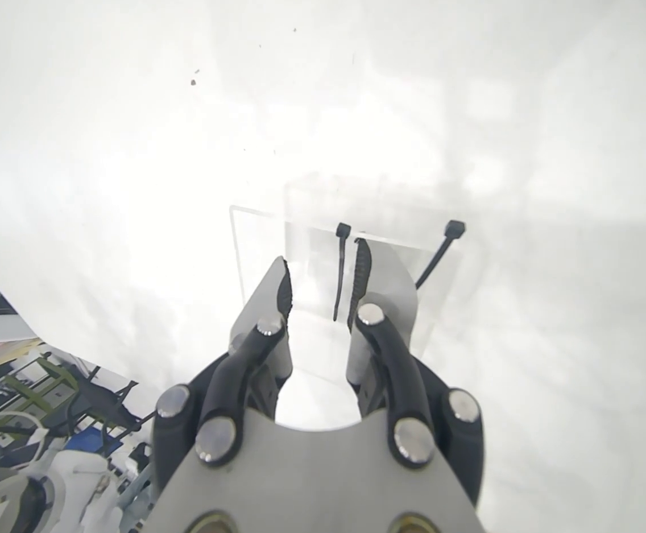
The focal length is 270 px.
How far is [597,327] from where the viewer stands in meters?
0.117

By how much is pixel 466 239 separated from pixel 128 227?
9.81 inches

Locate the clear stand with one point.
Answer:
[258, 243]

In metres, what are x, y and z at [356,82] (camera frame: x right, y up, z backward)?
(0.014, 0.075, -0.103)

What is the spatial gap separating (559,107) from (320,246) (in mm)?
112

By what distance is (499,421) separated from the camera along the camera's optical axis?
165 millimetres

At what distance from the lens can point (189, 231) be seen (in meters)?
0.188

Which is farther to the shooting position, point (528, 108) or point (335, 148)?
point (335, 148)

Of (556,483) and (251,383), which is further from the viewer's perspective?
(556,483)

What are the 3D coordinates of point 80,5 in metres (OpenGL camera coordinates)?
(-0.125, 0.134, -0.129)

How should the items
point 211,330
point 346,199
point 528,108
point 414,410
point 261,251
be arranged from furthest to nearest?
point 211,330
point 261,251
point 346,199
point 528,108
point 414,410

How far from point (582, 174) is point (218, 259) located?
19.9 centimetres

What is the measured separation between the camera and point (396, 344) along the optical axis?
78 millimetres

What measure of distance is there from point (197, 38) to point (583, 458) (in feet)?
1.023

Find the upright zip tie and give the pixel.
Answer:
(341, 272)

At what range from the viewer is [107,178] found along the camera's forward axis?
192 millimetres

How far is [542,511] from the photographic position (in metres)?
0.190

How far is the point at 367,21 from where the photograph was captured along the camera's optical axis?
0.092 m

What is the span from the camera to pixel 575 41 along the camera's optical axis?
7.7cm
